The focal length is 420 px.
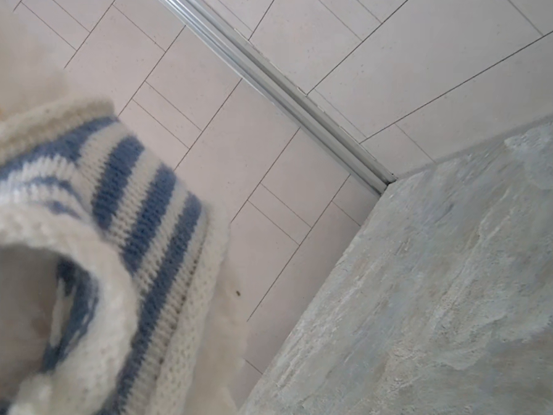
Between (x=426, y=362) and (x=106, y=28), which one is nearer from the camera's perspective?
(x=426, y=362)

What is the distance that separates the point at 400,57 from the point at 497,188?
21.1cm

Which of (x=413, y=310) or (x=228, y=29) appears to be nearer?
(x=413, y=310)

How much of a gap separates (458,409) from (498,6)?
403 millimetres

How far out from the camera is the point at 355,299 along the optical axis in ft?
2.023

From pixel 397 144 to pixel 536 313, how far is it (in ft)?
1.389

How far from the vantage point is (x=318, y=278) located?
80.1cm

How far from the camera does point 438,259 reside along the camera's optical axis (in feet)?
1.809

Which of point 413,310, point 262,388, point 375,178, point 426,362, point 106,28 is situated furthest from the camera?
point 375,178

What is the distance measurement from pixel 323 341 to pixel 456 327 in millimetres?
185

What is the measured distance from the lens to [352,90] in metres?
0.755

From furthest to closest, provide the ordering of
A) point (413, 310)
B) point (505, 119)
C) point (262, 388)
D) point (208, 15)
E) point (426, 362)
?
point (208, 15) > point (505, 119) > point (262, 388) > point (413, 310) > point (426, 362)

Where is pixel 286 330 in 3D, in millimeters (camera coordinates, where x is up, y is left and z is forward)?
(-206, -14, 759)

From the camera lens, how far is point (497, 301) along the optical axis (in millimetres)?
441

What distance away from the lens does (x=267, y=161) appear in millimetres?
802

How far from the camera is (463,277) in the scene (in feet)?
1.640

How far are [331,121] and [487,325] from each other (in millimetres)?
467

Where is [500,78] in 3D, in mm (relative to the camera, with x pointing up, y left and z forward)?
(131, -240, 636)

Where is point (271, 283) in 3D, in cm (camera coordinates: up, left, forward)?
(-12.9, 1.2, 76.7)

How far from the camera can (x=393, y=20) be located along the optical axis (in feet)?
2.113

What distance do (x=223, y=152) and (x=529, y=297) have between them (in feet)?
1.597

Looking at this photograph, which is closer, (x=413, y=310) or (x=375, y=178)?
(x=413, y=310)

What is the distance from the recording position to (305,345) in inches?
24.50
